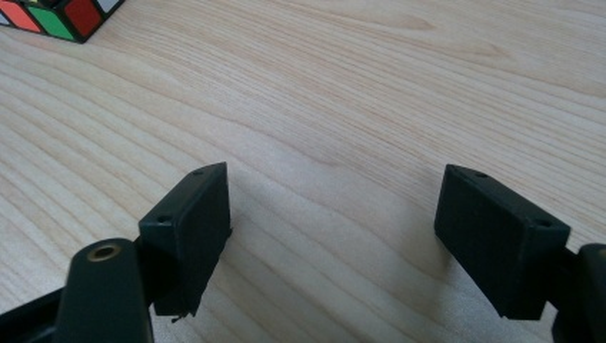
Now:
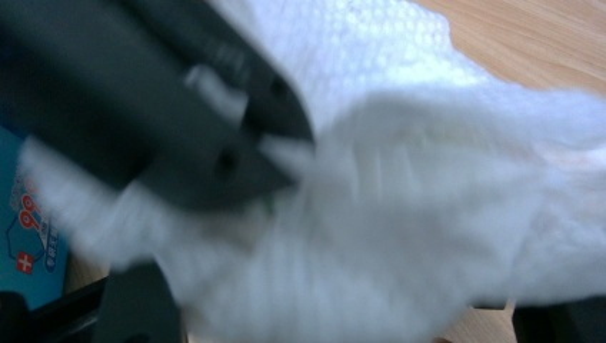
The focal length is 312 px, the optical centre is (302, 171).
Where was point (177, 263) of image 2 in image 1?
out of view
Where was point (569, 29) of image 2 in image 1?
out of view
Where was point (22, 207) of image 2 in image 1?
out of view
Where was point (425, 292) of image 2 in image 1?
out of view
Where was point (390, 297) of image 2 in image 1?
out of view
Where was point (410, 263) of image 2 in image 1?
out of view
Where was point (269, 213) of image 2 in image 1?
out of view
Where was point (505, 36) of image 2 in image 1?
out of view
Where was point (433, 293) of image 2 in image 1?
out of view
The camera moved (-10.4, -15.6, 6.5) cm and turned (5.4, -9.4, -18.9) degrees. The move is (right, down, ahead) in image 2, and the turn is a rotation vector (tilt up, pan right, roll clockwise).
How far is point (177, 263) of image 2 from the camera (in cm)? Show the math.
In image 1: out of view, so can't triangulate
Estimated depth ~ 5.4 cm
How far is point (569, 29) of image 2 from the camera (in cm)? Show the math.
In image 1: out of view, so can't triangulate
Estimated depth ~ 23.9 cm
